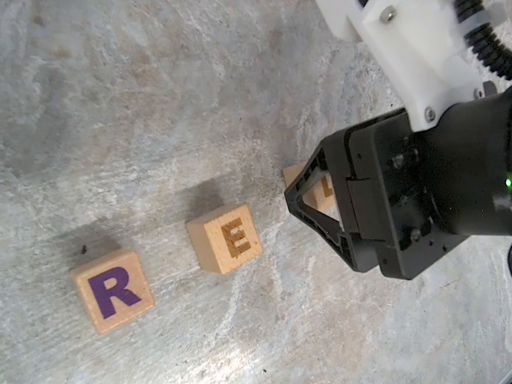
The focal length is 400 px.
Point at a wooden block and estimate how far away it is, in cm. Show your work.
Position in the image: (110, 279)
Edges: (101, 257), (129, 320)
Span in the image = sqrt((129 - 101)**2 + (320 - 257)**2) = 69 px
Physical span ~ 3.2 cm
Distance = focal length * physical span / span in the image = 400 * 3.2 / 69 = 18.6 cm
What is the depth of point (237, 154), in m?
0.263
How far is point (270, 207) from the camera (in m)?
0.276
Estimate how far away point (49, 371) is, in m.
0.204
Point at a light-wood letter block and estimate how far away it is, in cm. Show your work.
Position in the image: (221, 232)
Edges: (214, 210), (236, 268)
Span in the image = sqrt((236 - 214)**2 + (268 - 210)**2) = 62 px
Physical span ~ 3.3 cm
Distance = focal length * physical span / span in the image = 400 * 3.3 / 62 = 21.3 cm
